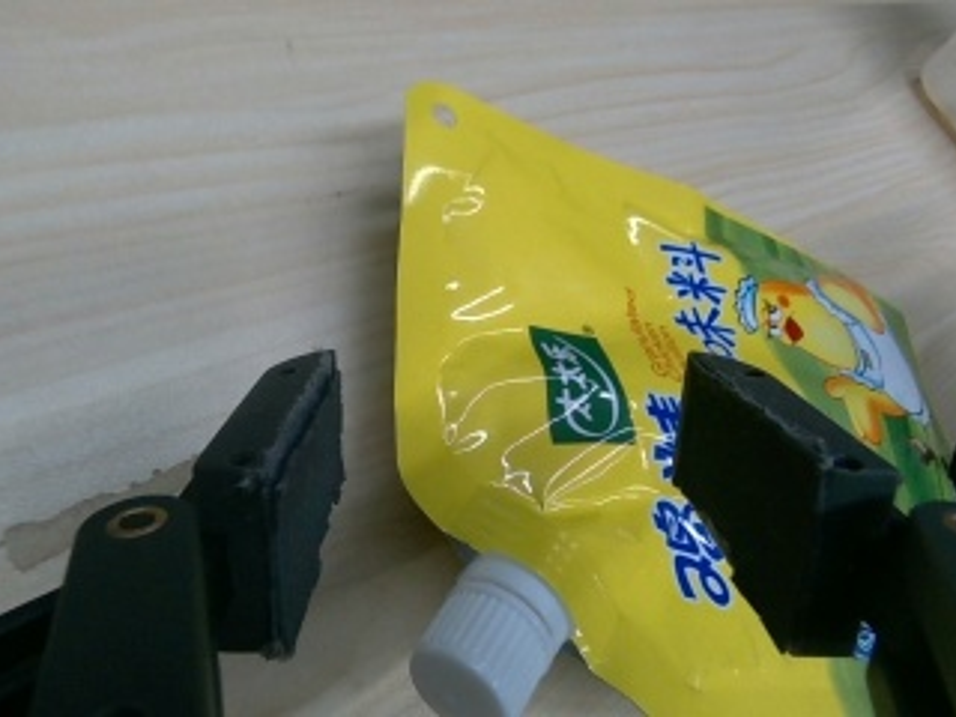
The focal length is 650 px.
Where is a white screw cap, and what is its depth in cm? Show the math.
Pixel: (488, 652)
Endpoints: (438, 615), (543, 678)
Size in pixels = √((543 - 438)² + (678 - 615)²) = 122 px
True size ≈ 2.1 cm
Distance = focal length × true size / size in pixels = 650 × 2.1 / 122 = 11.2 cm
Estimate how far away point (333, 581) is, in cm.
13.4
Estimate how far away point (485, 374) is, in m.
0.14
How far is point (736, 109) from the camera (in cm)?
27.1
